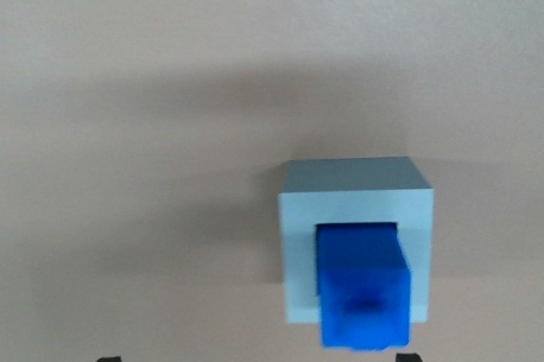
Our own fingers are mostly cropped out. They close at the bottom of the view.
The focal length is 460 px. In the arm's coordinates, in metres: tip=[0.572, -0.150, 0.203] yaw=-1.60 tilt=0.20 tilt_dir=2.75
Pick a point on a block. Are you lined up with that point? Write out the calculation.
Block: pixel (362, 270)
Where the gripper would land: (292, 216)
Error right in the image ~ 0.038 m
Error up in the image ~ -0.008 m
Image right, in the arm's axes = (cos(yaw), sin(yaw)) = (cos(-1.60), sin(-1.60)) = (-0.029, -1.000)
Image up, in the arm's axes = (-sin(yaw), cos(yaw)) = (1.000, -0.029)
Move = error right * image right + error up * image up = 0.038 * (-0.029, -1.000) + (-0.008) * (1.000, -0.029) = (-0.009, -0.038) m
New position = tip + move = (0.572, -0.150) + (-0.009, -0.038) = (0.563, -0.188) m
Length of the move = sqrt((-0.009)**2 + (-0.038)**2) = 0.039 m
Lined up (within 0.02 m)? 0.039 >= 0.02, so no
